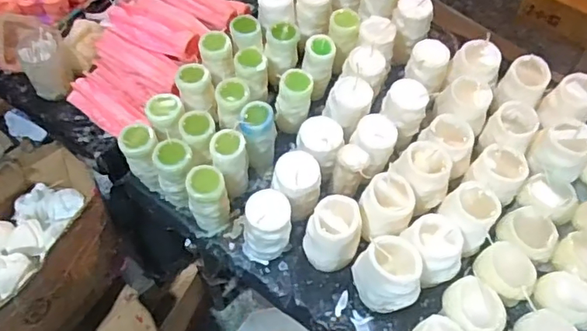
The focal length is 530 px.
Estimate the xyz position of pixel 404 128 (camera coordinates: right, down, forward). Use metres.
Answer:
(0.165, -0.055, 0.780)

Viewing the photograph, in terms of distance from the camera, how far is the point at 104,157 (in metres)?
0.834

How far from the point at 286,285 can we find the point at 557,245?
1.218 feet

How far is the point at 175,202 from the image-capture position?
2.535ft

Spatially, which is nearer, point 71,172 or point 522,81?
point 522,81

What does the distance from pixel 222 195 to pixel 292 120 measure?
17.6 centimetres

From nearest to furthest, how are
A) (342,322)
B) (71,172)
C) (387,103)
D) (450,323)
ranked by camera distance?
(450,323), (342,322), (387,103), (71,172)

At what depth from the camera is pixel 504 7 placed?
6.492ft

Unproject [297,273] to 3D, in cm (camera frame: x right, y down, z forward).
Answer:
(0.6, 14.9, 73.1)

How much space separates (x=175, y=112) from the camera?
2.426ft

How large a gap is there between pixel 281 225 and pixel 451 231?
8.32 inches

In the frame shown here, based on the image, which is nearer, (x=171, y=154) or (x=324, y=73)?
(x=171, y=154)

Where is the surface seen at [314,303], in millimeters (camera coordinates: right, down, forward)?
(29, 186, 713)

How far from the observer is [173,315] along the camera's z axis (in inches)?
46.32

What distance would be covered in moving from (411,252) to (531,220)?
0.651 ft

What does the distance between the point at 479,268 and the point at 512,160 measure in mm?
154

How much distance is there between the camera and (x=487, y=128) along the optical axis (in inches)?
31.13

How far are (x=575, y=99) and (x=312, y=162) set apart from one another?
1.298ft

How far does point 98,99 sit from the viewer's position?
840 millimetres

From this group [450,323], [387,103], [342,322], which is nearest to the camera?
[450,323]

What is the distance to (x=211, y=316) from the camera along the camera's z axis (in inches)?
53.33

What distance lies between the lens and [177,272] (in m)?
1.139

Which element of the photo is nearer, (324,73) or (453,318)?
(453,318)
